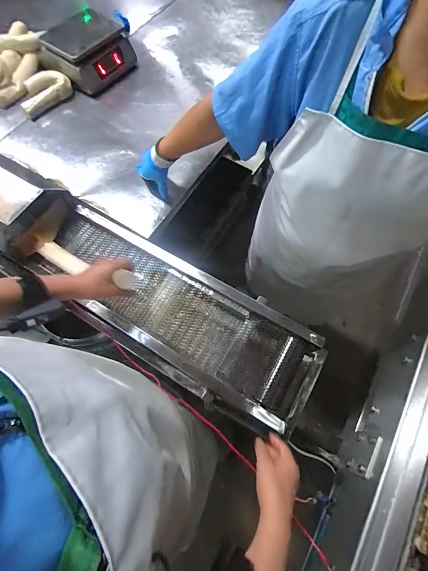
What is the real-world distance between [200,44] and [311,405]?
57.58 inches

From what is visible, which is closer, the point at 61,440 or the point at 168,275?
the point at 61,440

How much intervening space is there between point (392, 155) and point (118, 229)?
2.076 feet

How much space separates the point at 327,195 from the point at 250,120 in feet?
0.695

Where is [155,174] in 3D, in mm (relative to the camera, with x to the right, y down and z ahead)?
(-157, -298, 792)

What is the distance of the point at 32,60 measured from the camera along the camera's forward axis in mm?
965

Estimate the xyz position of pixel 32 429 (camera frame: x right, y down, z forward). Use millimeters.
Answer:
(-134, 106, 216)

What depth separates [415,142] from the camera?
0.421m

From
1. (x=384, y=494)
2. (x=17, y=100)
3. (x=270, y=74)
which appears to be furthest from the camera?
(x=17, y=100)

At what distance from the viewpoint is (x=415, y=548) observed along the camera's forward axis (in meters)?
0.475

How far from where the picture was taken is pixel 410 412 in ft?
1.990

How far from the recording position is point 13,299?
0.471 m

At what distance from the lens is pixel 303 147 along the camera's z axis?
0.510 m

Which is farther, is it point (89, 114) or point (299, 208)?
point (89, 114)

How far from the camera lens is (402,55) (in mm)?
393

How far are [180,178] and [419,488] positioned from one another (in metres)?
0.890

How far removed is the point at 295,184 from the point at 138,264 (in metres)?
0.426

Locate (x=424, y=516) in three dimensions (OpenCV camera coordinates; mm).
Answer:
(350, 385, 489)

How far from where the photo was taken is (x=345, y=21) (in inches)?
15.42

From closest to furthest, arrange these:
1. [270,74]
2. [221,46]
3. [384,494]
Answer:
[270,74]
[384,494]
[221,46]

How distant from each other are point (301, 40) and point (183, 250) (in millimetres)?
783

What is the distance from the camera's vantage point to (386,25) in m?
0.382

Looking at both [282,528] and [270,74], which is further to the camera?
[270,74]
